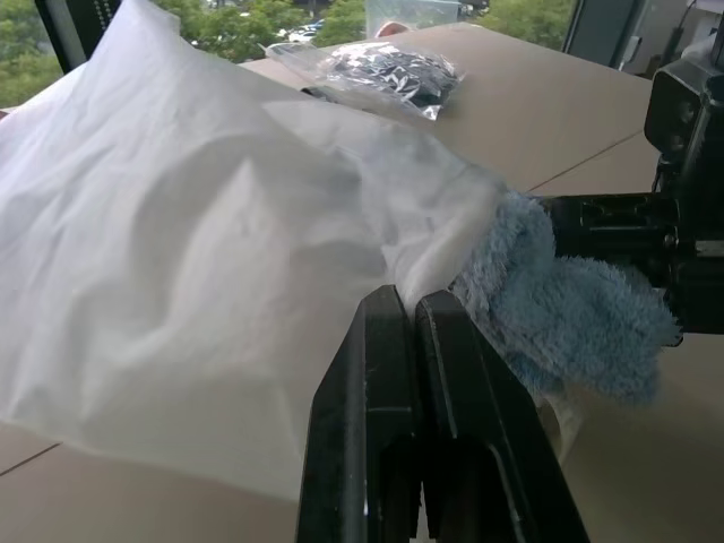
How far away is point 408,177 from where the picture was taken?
12.8 centimetres

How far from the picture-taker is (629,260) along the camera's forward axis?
0.435ft

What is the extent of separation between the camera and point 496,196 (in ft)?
0.386

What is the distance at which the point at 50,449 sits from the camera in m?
0.179

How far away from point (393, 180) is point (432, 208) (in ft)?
0.054

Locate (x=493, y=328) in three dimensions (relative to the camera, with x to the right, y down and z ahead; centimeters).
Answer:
(3.2, 1.4, 10.9)

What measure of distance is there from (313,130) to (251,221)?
0.044m

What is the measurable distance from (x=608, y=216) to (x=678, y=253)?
2.3cm

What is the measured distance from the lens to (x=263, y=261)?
112 mm

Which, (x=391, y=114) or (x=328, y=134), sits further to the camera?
(x=391, y=114)

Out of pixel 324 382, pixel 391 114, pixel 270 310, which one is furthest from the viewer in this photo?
pixel 391 114

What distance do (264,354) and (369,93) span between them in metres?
0.426

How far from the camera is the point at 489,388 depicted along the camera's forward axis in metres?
0.063

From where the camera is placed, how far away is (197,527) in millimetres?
137

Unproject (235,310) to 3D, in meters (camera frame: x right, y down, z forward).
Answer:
(-0.031, 0.009, 0.110)

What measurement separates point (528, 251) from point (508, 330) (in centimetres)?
2.1

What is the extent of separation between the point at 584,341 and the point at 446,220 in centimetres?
4.5

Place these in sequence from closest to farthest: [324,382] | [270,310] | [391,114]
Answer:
1. [324,382]
2. [270,310]
3. [391,114]

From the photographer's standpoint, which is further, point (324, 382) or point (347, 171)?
point (347, 171)

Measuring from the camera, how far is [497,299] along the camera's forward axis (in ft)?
0.355

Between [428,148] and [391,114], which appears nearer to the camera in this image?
[428,148]

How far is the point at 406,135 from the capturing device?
14.4 cm

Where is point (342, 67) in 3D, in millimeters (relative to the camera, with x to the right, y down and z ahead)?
(-24, -240, 520)
